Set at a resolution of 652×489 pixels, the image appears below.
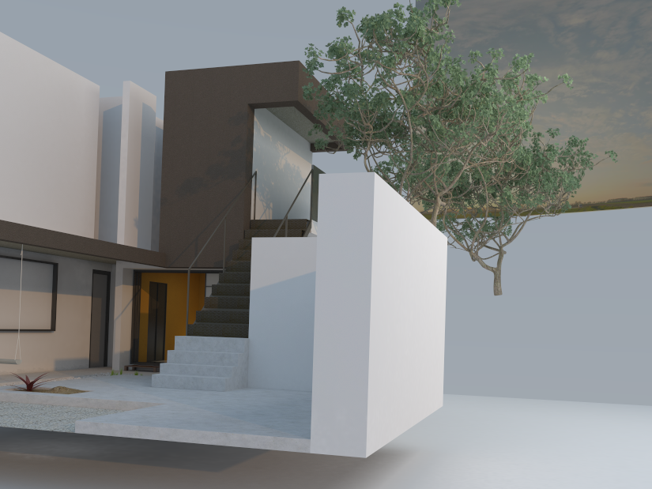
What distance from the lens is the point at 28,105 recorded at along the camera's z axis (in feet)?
42.3

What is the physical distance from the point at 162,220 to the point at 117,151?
2.74 metres

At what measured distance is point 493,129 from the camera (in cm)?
1113

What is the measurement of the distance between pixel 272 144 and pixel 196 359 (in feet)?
18.4

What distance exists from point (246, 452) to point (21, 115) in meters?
7.53

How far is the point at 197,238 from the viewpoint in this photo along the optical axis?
521 inches

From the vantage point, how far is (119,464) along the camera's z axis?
8082mm

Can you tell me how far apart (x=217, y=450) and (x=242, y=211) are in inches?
202

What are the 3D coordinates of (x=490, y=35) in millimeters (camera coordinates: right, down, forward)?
(5553, -7025, 24143)

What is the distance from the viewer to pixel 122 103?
15461mm

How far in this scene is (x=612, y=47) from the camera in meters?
21.8

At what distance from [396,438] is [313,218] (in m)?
4.57

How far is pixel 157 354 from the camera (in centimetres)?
1518

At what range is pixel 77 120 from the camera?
14.1m

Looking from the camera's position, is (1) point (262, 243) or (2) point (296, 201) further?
(2) point (296, 201)

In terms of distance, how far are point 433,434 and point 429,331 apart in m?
3.28

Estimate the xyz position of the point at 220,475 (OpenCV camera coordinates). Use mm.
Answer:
(-1182, 2585, 7662)

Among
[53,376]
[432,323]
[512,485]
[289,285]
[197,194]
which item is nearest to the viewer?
[512,485]

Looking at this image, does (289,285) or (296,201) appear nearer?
(289,285)

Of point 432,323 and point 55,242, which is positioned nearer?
point 432,323

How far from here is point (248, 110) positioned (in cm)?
1327

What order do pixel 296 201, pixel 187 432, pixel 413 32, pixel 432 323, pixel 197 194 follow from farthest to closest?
pixel 296 201 > pixel 197 194 > pixel 413 32 > pixel 432 323 > pixel 187 432

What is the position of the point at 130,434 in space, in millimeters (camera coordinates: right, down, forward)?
(-1777, 1724, 6271)
